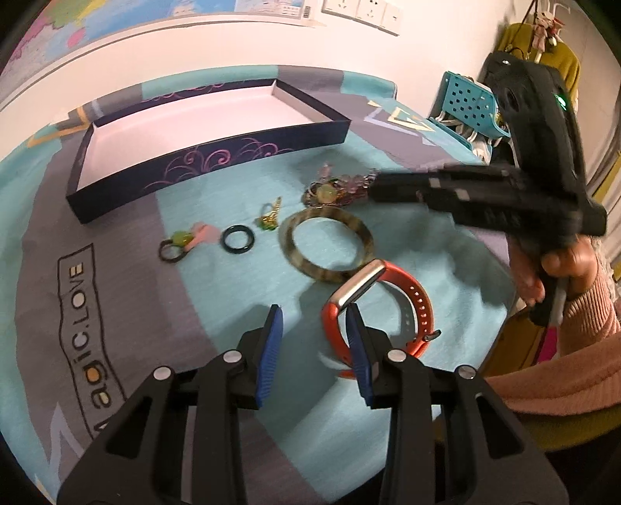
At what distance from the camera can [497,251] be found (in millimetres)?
209

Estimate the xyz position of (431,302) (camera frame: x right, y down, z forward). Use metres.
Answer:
(0.086, 0.037, 0.154)

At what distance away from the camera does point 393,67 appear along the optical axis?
0.50m

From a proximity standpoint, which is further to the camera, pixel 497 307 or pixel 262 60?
pixel 262 60

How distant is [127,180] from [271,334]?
0.531ft

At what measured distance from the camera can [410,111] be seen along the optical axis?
45.6 centimetres

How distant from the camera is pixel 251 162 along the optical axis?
0.688 ft

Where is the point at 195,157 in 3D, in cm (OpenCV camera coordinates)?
(-9.6, -7.6, 17.0)

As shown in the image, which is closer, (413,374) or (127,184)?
(413,374)

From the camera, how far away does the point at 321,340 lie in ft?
0.41

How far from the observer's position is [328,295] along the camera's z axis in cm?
14.3

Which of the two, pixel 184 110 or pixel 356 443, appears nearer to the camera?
pixel 356 443

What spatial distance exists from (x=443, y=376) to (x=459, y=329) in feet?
0.33

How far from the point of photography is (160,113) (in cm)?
24.2

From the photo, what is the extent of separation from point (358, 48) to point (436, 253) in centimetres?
53.5

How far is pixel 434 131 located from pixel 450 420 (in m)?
0.51

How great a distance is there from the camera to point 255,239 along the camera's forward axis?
158 millimetres

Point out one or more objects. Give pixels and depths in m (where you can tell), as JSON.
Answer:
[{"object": "open box", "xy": [217, 159], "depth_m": 0.186}, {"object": "teal cloth", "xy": [233, 303], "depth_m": 0.128}, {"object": "gold charm", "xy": [271, 216], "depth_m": 0.169}, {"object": "brown bangle", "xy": [327, 243]}, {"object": "orange wristband", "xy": [392, 307], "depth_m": 0.146}, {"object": "green-stoned ring", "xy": [179, 244]}]
